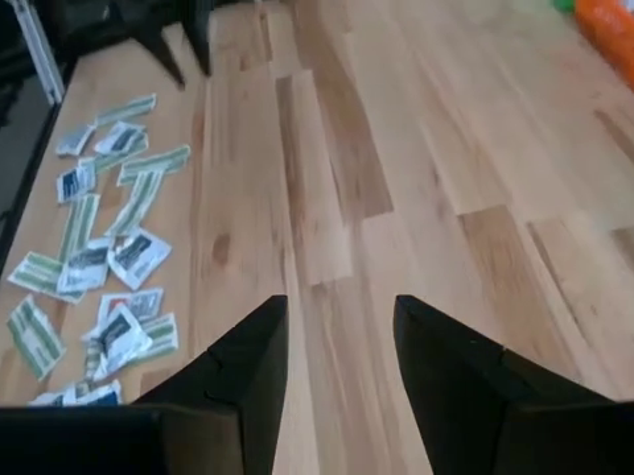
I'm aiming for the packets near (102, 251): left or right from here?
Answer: left
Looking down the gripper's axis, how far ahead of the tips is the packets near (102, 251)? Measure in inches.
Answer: 11.3
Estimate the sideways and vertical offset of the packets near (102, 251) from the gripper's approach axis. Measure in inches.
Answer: left: 8.2 and down: 4.0
